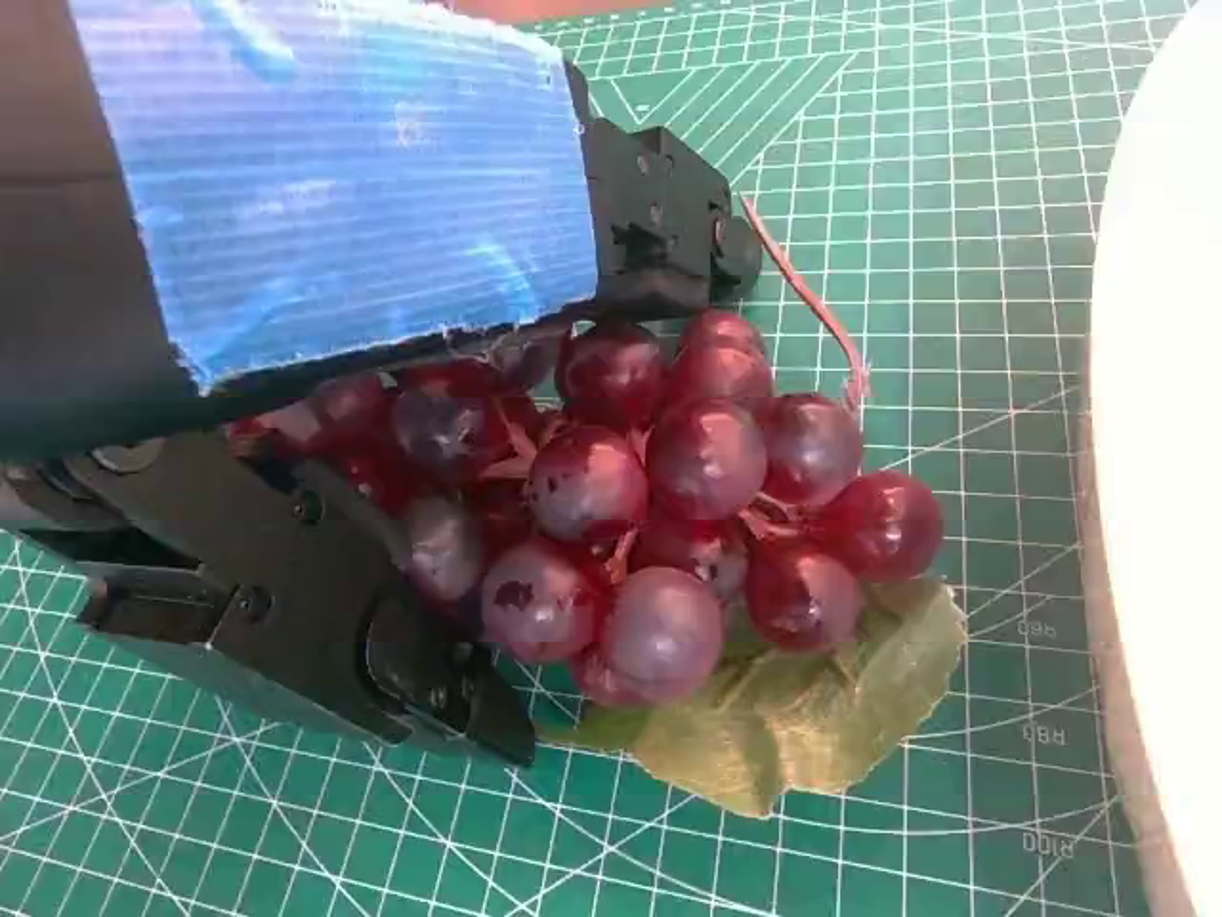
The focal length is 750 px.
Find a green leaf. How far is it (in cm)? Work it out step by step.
Pixel: (778, 721)
Edge pixels: (740, 644), (802, 788)
Size in the image = √((802 − 740)² + (788 − 644)²) = 157 px
Real size ≈ 2.4 cm
Depth = focal length × real size / size in the image = 750 × 2.4 / 157 = 11.5 cm
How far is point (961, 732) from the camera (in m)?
0.12
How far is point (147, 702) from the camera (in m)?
0.17
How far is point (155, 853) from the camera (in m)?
0.15
